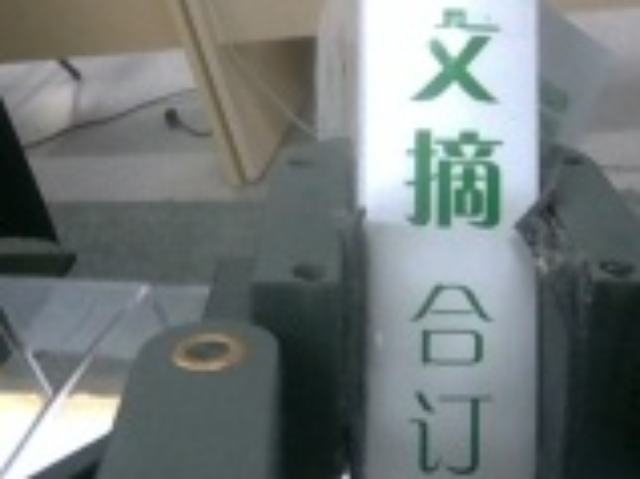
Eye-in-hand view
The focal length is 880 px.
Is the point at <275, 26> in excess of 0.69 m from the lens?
yep
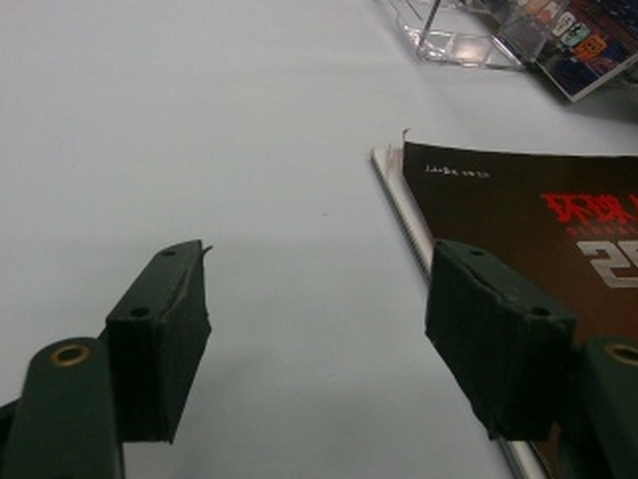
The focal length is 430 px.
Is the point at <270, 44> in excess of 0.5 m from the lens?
nope
